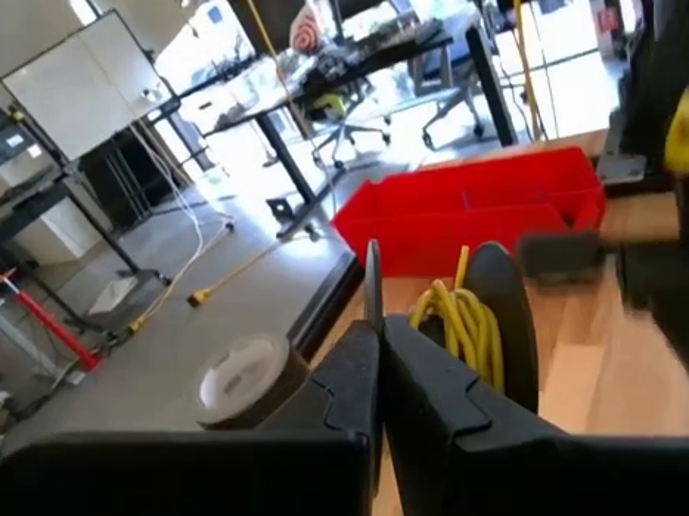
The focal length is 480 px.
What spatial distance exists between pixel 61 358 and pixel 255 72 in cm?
224.0

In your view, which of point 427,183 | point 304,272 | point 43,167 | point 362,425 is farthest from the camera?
point 43,167

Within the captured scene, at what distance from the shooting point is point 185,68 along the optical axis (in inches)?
151.71

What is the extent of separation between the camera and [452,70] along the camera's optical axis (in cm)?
286.2

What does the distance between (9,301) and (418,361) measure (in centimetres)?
367.0

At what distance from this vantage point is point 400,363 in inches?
3.25

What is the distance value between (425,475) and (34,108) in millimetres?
4362

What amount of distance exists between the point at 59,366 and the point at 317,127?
2.43m

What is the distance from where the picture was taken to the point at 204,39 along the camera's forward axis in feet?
12.04

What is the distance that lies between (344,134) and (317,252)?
1216mm

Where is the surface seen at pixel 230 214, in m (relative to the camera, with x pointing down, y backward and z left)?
(-0.369, -4.042, 0.970)

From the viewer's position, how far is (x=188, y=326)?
271.8 cm

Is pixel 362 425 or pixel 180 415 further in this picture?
pixel 180 415

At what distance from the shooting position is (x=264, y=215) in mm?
3674

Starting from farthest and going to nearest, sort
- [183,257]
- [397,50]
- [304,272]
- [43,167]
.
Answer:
1. [183,257]
2. [43,167]
3. [304,272]
4. [397,50]

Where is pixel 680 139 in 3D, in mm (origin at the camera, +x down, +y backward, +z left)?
(-49, -201, -139)

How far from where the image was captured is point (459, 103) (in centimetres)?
322.6

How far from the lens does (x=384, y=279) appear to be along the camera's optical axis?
0.67 meters

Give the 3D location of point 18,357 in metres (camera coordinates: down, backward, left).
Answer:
(0.717, -3.316, 2.349)

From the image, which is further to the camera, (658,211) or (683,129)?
(658,211)

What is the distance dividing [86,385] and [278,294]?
4.266 feet

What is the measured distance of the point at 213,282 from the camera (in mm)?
3074

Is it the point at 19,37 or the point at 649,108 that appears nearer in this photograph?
the point at 649,108
